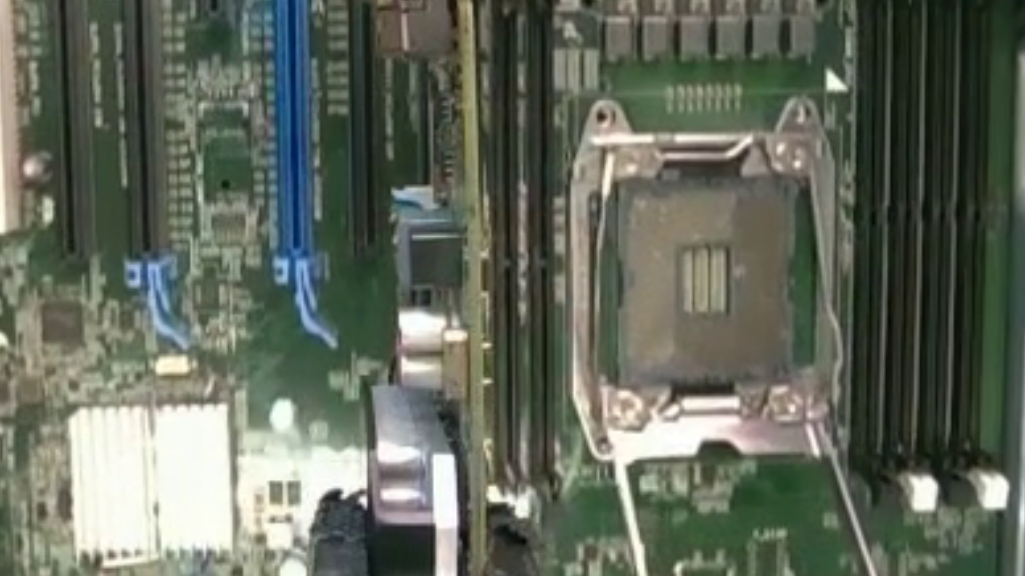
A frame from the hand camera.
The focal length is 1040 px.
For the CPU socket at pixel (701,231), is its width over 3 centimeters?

yes

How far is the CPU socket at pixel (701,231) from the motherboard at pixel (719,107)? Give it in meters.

0.035 meters

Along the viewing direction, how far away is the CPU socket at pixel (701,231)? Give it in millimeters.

294 millimeters

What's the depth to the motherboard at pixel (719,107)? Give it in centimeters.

29.3 centimeters

